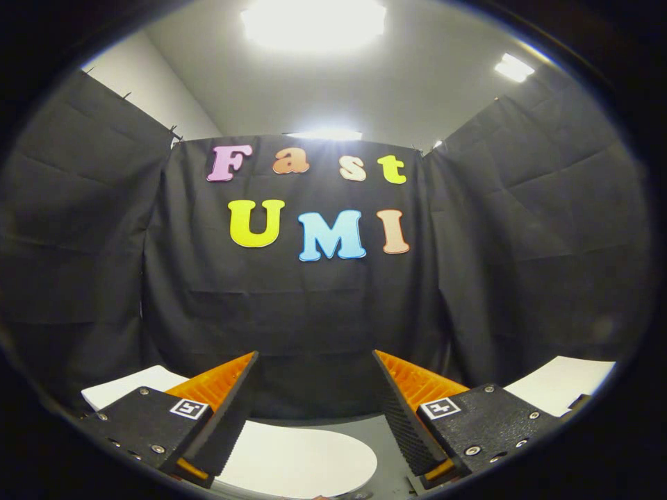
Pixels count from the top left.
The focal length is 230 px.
Query: Find the distance between the point at 224,190 and the camera.
Result: 1.26 m
Query: How do the point at 347,144 and the point at 291,231 compare, which is closer to the camera?
Result: the point at 291,231
Query: How much is the distance from the point at 347,144 to the point at 493,192?
Result: 1.11 m
Query: Give the depth of the point at 415,255 relative to the camera.
Result: 1.30 m
Query: Is the point at 208,305 located more distant from the camera compared to the point at 493,192?
Result: yes
